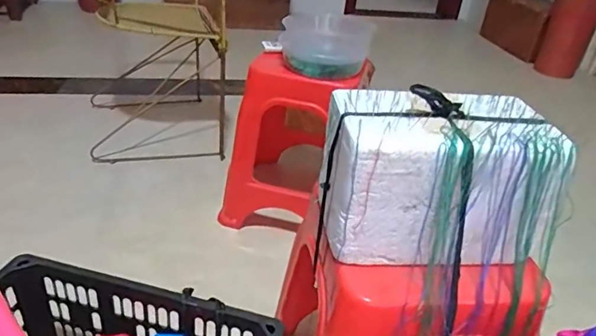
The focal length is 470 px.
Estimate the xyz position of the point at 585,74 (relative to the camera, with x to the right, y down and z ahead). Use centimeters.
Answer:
(152.3, -49.7, 251.2)

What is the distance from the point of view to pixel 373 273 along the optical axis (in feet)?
2.02

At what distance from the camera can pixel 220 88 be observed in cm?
194.8

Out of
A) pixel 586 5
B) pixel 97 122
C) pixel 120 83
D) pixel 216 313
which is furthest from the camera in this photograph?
pixel 586 5

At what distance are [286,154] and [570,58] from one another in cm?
178.3

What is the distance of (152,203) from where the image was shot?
1401 millimetres

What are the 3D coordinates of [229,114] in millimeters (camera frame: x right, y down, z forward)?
(-266, -209, 1846)

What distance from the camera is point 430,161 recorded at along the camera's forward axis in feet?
1.76

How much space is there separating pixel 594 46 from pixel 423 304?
8.095ft

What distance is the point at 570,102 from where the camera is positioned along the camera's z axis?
8.449 feet

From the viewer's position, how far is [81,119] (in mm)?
1724

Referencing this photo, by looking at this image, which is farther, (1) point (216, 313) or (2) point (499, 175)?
(1) point (216, 313)

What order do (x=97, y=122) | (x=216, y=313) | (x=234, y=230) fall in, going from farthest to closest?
(x=97, y=122) > (x=234, y=230) > (x=216, y=313)

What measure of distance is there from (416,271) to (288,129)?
1.04 m

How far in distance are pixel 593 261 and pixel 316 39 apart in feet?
3.23

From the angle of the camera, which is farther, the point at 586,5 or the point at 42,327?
the point at 586,5

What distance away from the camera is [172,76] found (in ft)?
6.08

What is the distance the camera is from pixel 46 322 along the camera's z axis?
0.89 m

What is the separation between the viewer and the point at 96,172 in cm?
149.6

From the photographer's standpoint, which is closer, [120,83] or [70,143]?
[70,143]

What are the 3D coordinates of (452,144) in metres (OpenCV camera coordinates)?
(0.176, -0.027, 0.538)

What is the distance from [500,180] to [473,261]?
0.12 meters

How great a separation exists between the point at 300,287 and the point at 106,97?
1244 millimetres
